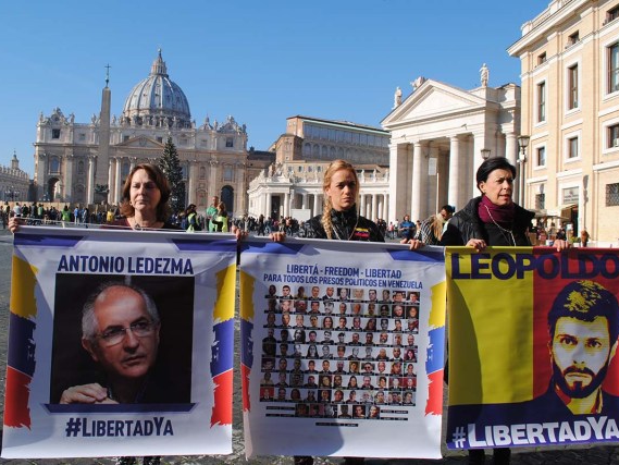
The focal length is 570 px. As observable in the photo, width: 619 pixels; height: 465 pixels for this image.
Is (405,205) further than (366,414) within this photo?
Yes

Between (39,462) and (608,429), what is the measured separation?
134 inches

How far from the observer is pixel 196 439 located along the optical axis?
3.09 m

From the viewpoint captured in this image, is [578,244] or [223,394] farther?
[578,244]

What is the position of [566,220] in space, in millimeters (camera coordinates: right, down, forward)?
(13570, -631, 30457)

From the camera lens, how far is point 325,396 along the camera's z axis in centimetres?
314

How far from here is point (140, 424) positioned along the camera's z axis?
3.03 metres

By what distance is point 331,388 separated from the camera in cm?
315

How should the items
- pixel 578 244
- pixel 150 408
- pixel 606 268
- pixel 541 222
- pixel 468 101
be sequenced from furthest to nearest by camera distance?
pixel 468 101 > pixel 541 222 > pixel 578 244 > pixel 606 268 > pixel 150 408

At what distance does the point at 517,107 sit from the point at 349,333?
44672 mm

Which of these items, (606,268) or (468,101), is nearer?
(606,268)

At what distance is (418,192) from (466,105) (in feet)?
28.6

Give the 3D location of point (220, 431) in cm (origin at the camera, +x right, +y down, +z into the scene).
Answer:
(-49, 109, 312)

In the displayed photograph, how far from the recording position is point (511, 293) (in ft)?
11.2

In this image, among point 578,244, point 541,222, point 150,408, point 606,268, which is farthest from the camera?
point 541,222

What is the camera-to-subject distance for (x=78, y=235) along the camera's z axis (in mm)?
3104

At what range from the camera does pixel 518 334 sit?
11.2ft

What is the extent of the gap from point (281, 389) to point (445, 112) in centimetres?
4734

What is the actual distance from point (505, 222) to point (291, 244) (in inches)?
53.7

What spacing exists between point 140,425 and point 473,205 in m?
2.35

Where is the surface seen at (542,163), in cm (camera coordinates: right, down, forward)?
(1412, -416, 3493)

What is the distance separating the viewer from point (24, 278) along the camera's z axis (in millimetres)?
3056

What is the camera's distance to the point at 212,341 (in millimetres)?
3161
